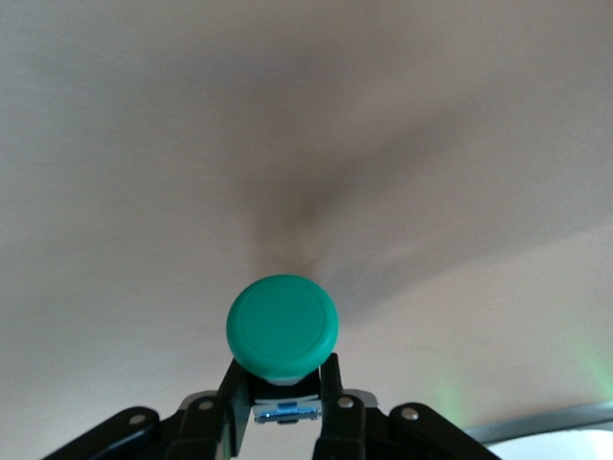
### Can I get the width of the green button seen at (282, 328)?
~4 cm

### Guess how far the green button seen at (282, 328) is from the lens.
~12 cm

